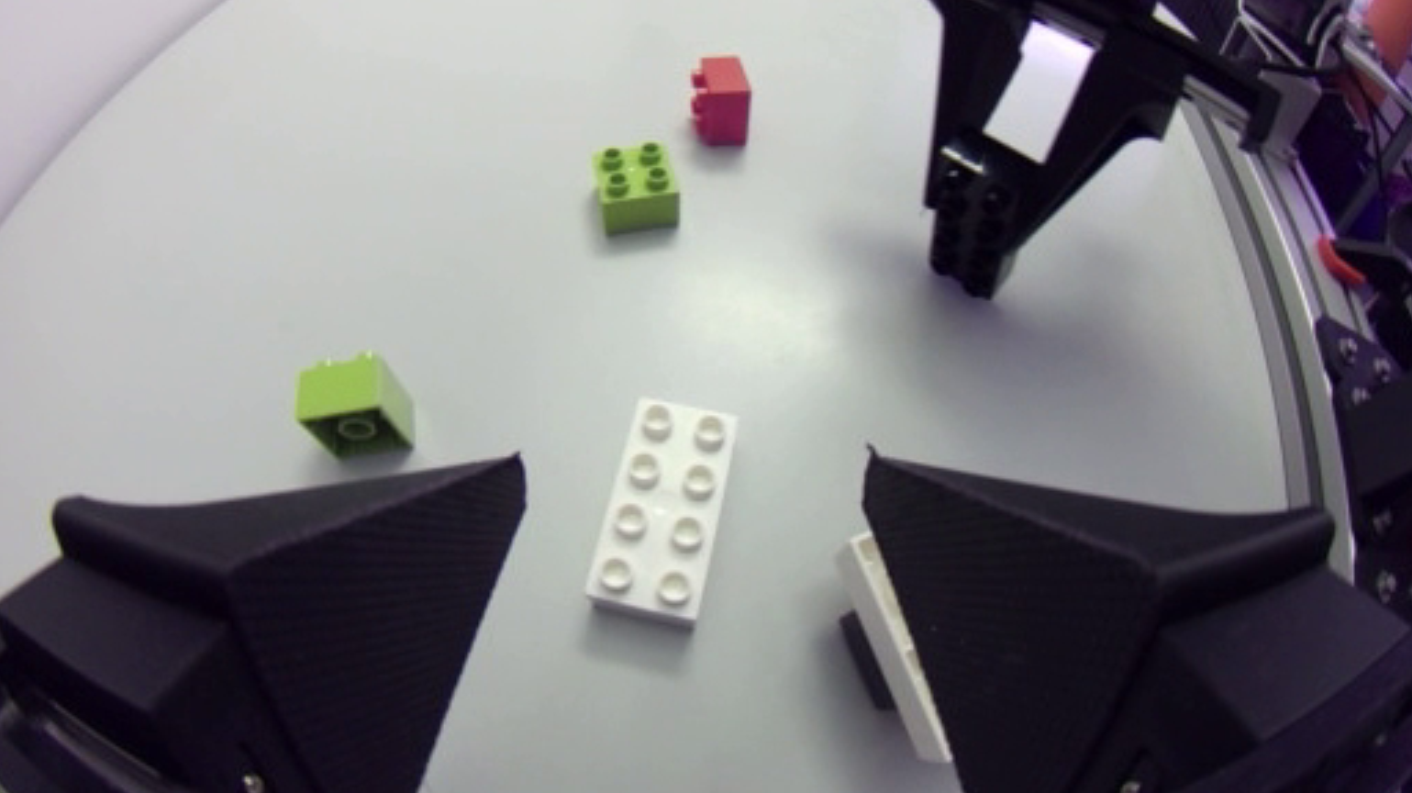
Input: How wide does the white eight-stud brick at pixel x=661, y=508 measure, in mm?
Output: Around 30 mm, I'd say.
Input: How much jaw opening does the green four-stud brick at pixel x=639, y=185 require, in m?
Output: I'd say 0.03 m.
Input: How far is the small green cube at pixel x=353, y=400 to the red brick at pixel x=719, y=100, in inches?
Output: Around 8 in, point to point.
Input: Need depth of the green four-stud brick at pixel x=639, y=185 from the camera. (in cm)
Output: Depth: 25 cm.
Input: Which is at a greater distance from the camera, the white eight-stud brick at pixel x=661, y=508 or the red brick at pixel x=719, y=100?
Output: Looks like the red brick.
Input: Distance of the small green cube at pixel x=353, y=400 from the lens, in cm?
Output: Close to 17 cm.
